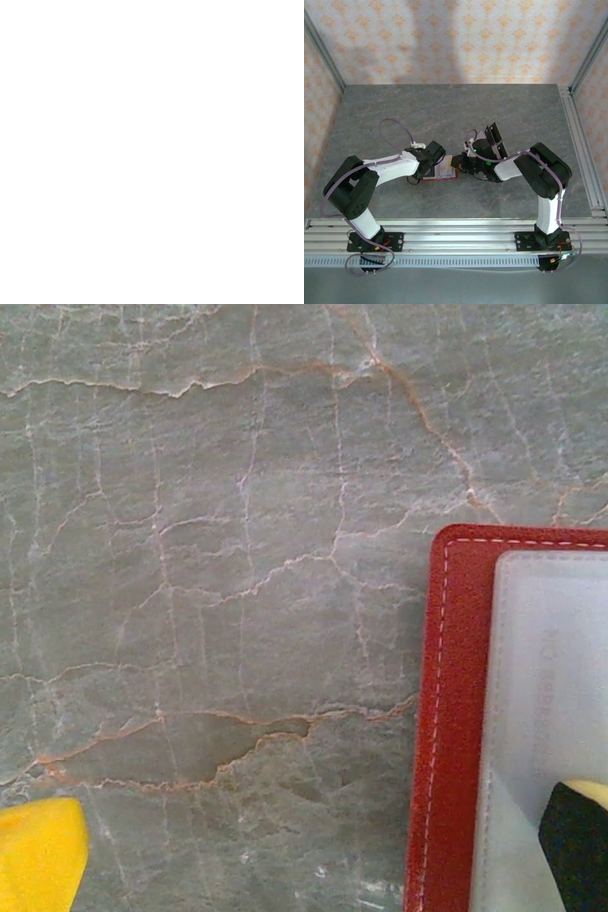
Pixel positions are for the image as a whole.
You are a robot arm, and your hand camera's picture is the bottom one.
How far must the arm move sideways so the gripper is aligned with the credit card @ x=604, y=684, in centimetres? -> I'd say 5.1 centimetres right.
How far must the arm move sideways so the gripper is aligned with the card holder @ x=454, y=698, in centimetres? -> I'd say 2.7 centimetres right.
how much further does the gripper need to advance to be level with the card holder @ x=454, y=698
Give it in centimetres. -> I'd say 1.6 centimetres.
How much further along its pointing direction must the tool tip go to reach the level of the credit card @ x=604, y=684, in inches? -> 0.3 inches.
